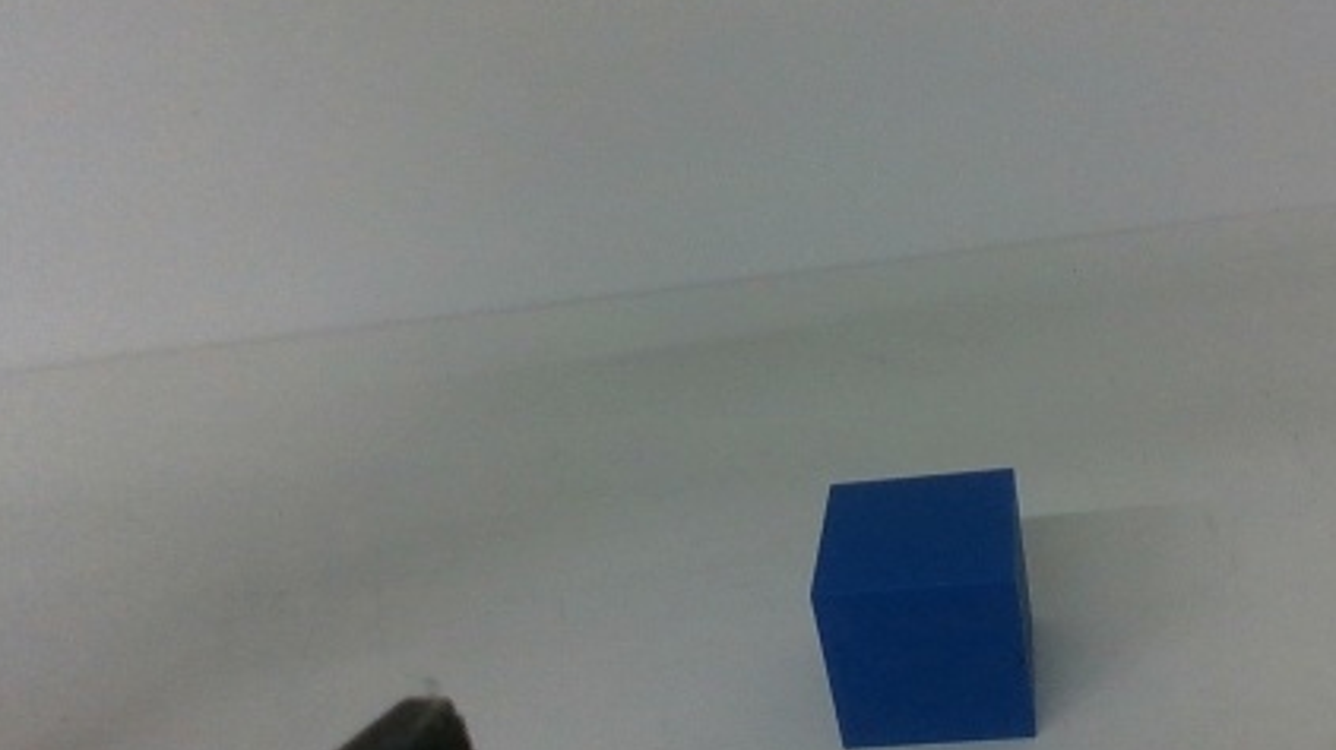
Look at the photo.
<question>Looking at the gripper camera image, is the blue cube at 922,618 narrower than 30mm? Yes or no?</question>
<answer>No.</answer>
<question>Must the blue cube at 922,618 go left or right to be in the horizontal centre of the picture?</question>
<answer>left</answer>
